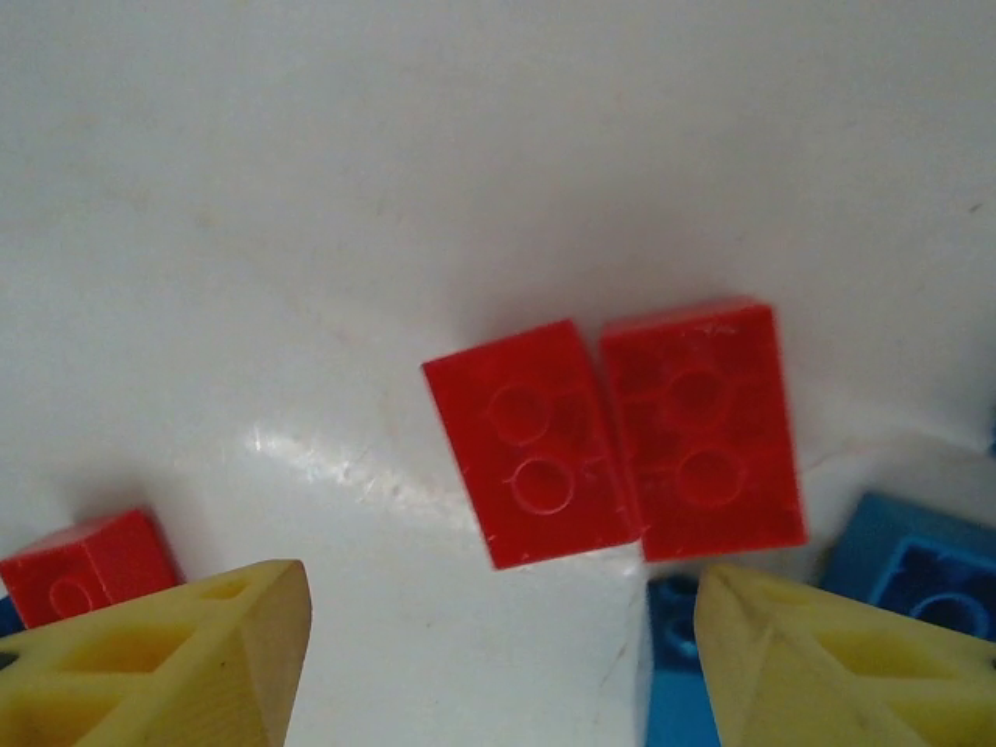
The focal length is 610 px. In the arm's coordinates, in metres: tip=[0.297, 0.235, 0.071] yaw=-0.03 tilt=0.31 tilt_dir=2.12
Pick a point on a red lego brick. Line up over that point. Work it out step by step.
Red lego brick: pixel (523, 416)
Going straight down, the gripper lands at: (530, 503)
Gap right in the image ≈ -0.003 m
Gap up in the image ≈ 0.018 m
Image right, in the arm's axes = (cos(yaw), sin(yaw)) = (cos(-0.03), sin(-0.03)) = (1.000, -0.030)
Image up, in the arm's axes = (-sin(yaw), cos(yaw)) = (0.030, 1.000)
Move = gap right × image right + gap up × image up = -0.003 × (1.000, -0.030) + 0.018 × (0.030, 1.000) = (-0.002, 0.018) m
Target = tip + move = (0.297, 0.235) + (-0.002, 0.018) = (0.295, 0.253) m
Distance to move = √((-0.002)² + 0.018²) = 0.018 m
Lined up before moving (within 0.02 m)? 0.018 < 0.02, so yes
